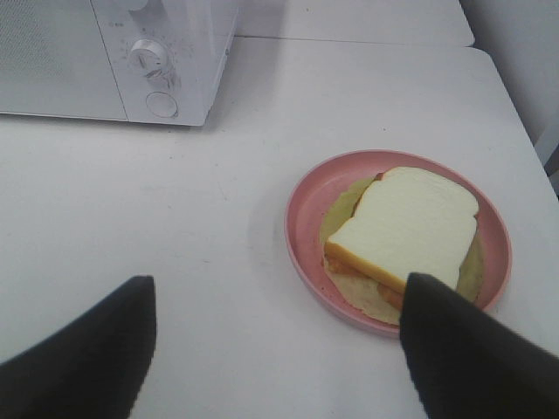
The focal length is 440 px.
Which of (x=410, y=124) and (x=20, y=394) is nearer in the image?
(x=20, y=394)

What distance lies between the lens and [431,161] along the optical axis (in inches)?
18.37

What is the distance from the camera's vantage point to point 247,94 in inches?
23.47

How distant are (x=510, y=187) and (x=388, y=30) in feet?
1.154

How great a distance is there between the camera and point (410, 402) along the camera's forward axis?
330mm

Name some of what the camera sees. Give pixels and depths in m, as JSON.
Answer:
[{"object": "pink plate", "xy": [307, 210], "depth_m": 0.447}, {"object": "sandwich", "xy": [406, 226], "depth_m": 0.384}]

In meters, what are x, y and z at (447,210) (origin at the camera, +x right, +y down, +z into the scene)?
(0.152, 0.016, 0.395)

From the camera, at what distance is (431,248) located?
0.367 meters

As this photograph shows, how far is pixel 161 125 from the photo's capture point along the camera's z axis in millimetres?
552

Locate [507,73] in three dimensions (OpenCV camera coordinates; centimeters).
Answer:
(34.1, -17.8, 65.7)

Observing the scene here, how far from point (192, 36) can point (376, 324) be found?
32.6 centimetres

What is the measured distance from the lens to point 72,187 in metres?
0.480

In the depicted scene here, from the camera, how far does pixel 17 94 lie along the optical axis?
512 mm

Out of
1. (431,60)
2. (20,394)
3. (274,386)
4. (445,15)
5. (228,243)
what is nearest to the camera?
(20,394)

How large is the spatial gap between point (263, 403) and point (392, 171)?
0.239 metres

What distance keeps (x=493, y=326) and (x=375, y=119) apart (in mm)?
495

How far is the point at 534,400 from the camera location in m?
0.065

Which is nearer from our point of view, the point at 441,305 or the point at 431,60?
the point at 441,305
